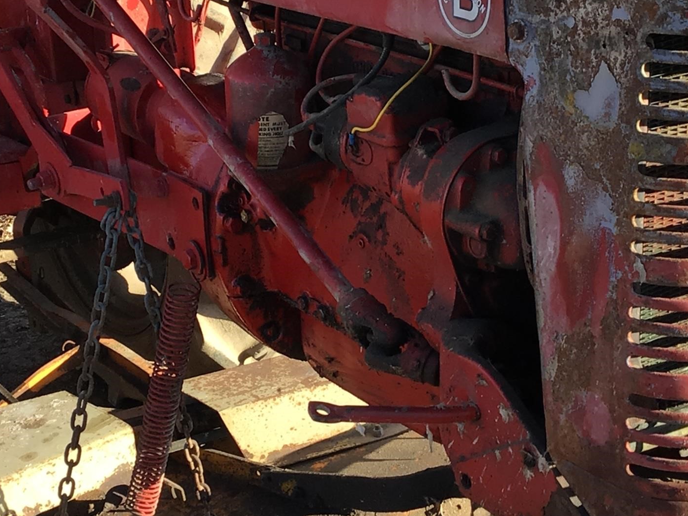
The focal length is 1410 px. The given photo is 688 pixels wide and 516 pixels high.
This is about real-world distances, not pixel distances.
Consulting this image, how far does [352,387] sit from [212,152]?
541 millimetres

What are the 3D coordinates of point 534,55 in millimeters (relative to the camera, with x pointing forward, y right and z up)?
(1858, 251, 266)

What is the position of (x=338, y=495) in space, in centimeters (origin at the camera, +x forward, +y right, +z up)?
(303, -1, -51)

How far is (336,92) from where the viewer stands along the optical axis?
2.52m

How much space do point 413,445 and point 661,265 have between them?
1542mm

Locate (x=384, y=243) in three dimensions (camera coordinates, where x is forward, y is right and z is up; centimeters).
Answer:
(243, 7, 3)

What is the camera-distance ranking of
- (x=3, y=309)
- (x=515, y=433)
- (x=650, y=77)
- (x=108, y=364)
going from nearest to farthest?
(x=650, y=77) < (x=515, y=433) < (x=108, y=364) < (x=3, y=309)

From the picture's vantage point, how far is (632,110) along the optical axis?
174 cm

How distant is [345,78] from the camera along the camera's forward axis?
244cm

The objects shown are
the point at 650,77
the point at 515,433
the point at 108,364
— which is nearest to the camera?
the point at 650,77

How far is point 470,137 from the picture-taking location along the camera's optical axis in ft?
7.13

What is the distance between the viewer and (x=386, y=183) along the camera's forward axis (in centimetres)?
235

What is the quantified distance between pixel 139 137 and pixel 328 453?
844 mm

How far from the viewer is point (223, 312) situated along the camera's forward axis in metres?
3.27

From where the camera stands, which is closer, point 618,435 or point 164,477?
point 618,435

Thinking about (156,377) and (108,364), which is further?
(108,364)

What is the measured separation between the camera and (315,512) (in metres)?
3.03

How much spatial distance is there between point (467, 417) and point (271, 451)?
3.84ft

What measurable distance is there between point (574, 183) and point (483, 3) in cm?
30

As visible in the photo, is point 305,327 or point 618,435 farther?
point 305,327

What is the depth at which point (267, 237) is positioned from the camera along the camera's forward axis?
9.07 feet

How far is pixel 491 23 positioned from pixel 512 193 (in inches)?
11.4

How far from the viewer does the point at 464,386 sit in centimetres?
216
